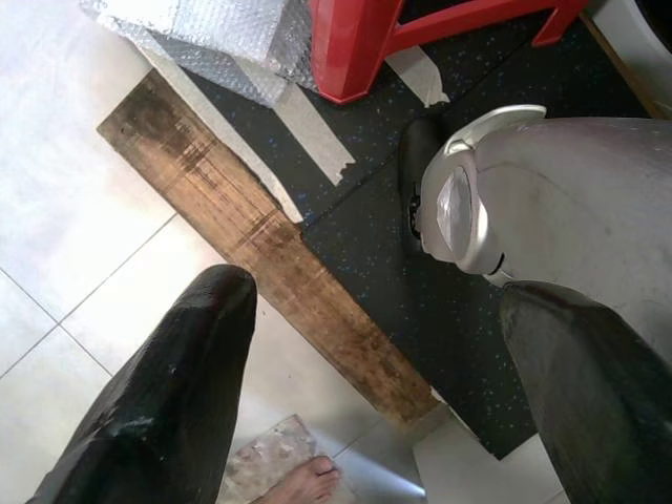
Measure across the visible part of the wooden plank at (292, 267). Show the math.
Physical size ≈ 68.1 cm
Opposite edges: (125, 100), (432, 406)
Apparent size = √((432 - 125)² + (406 - 100)²) = 433 px
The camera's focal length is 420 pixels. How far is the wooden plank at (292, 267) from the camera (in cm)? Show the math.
Distance from the camera = focal length × physical size / apparent size = 420 × 68.1 / 433 = 66.1 cm
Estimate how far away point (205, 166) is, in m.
0.642
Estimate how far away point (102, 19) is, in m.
0.496
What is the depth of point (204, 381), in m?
0.066
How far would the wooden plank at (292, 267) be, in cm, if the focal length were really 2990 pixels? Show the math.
Distance from the camera = focal length × physical size / apparent size = 2990 × 68.1 / 433 = 470.3 cm
